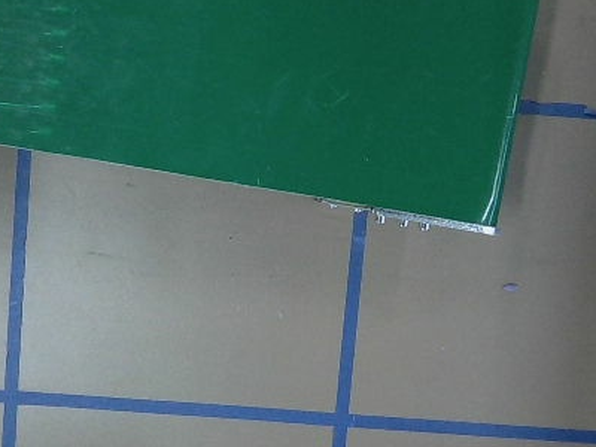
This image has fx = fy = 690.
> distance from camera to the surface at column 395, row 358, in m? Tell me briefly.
Measured from the camera, the surface at column 395, row 358 is 0.512 metres away.
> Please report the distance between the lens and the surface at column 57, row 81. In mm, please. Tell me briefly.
Measured from the camera, the surface at column 57, row 81 is 415 millimetres away.
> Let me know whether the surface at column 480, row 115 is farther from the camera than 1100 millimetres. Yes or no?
No.
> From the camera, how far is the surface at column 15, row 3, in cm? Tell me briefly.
The surface at column 15, row 3 sits 41.1 centimetres from the camera.
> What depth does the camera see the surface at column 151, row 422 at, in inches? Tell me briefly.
The estimated depth of the surface at column 151, row 422 from the camera is 20.0 inches.
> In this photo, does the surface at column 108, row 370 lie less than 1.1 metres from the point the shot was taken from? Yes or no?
Yes.
